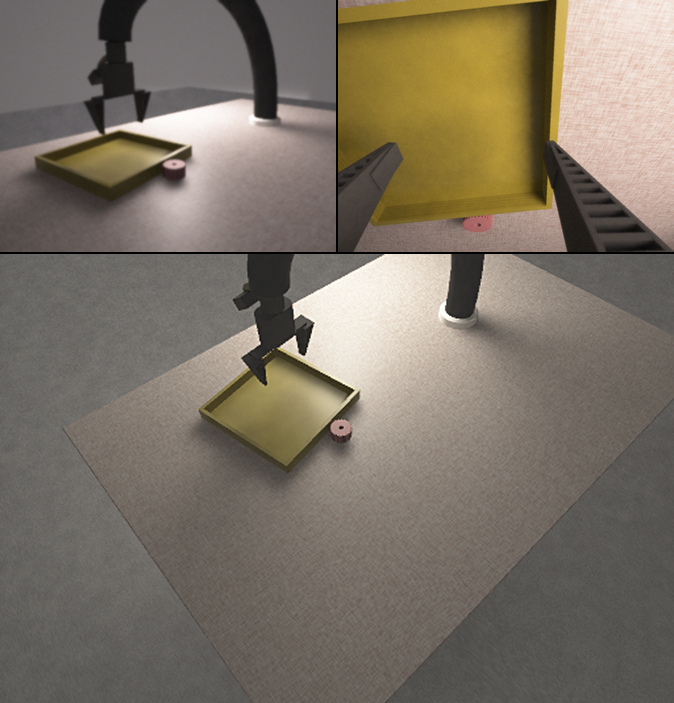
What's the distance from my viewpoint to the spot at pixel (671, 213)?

About 29.6 cm

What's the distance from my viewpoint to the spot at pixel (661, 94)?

About 17.5 cm

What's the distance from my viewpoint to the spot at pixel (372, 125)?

About 17.4 cm

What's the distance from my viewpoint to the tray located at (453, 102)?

About 16.5 cm

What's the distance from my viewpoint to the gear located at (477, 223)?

About 25.2 cm

